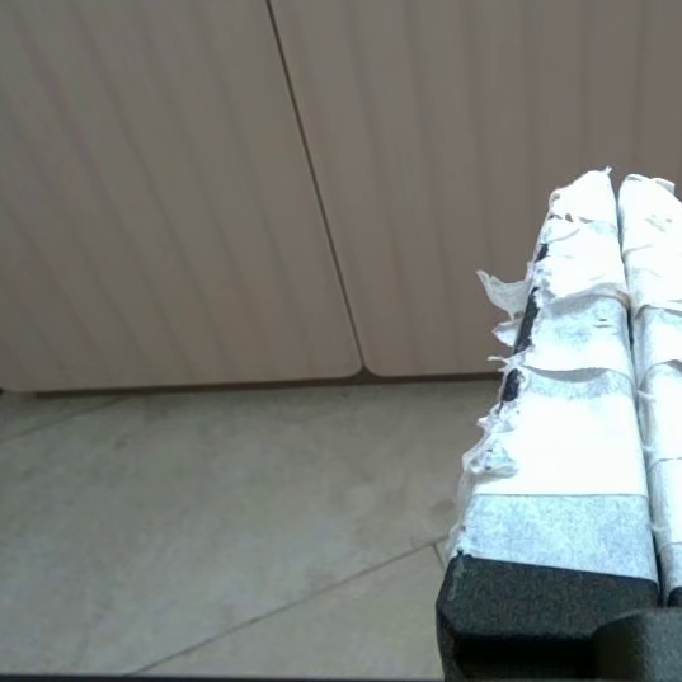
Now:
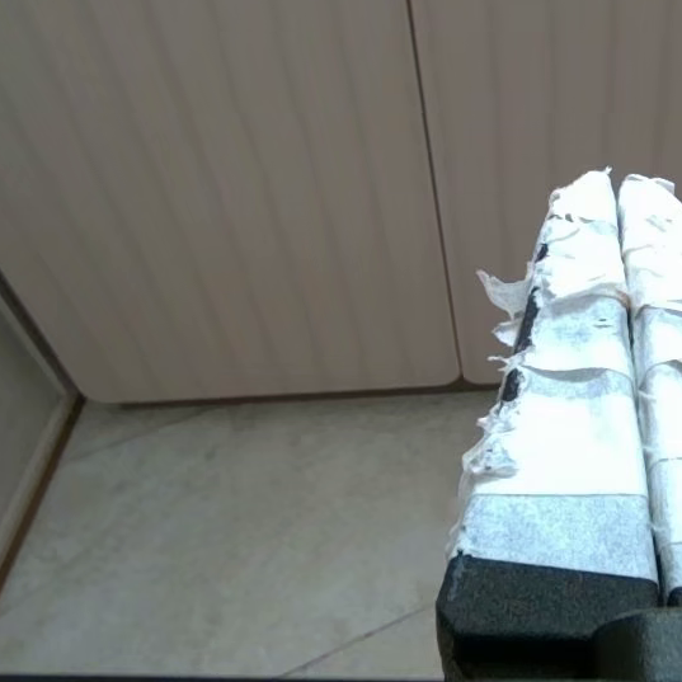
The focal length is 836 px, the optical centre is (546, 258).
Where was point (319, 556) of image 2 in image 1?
[215, 544]
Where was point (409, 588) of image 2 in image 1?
[300, 575]
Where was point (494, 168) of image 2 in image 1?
[371, 162]
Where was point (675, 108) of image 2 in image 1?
[544, 104]
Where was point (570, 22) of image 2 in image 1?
[429, 18]
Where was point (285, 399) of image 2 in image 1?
[197, 390]
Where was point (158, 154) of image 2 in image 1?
[38, 146]
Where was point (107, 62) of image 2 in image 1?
out of view
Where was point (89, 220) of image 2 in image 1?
out of view
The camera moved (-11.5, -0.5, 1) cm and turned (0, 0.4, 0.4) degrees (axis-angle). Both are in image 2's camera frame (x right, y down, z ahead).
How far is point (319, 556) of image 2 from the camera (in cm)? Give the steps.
In image 1: (215, 544)
Lens distortion: small
With the camera's turn undone = (215, 544) rotated by (0, -0.4, -0.4) degrees = (210, 547)
Shift in x = 210 - 319 = -109 px
Pixels from centre = 210 - 546 = -336 px
Depth = (focal length × move right - pixels from centre × move ahead) / shift = (836 × (-11.5) - (-336) × 1) / (-109) = (-9614 - (-336)) / (-109) = -9278 / (-109) = 85.1 cm
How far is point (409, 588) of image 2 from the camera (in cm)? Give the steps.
In image 1: (300, 575)
Lens distortion: small
With the camera's turn undone = (300, 575) rotated by (0, -0.4, -0.4) degrees = (296, 577)
Shift in x = 296 - 409 = -113 px
Pixels from centre = 296 - 546 = -250 px
Depth = (focal length × move right - pixels from centre × move ahead) / shift = (836 × (-11.5) - (-250) × 1) / (-113) = (-9614 - (-250)) / (-113) = -9364 / (-113) = 82.9 cm
